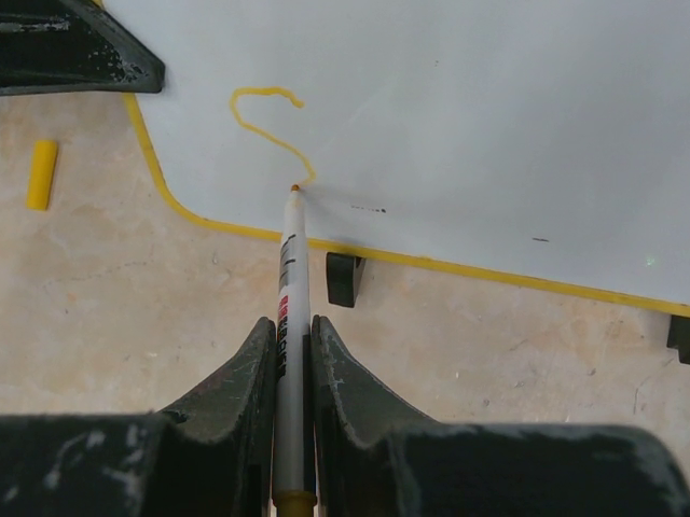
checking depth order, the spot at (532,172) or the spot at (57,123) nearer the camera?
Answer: spot at (532,172)
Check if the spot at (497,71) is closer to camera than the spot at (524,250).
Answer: Yes
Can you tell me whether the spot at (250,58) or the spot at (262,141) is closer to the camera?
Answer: spot at (250,58)
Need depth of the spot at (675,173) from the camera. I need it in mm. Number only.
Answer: 158
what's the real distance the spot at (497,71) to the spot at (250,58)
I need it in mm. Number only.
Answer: 83
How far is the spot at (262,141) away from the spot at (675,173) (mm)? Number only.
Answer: 145
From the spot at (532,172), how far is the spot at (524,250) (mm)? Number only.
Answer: 38
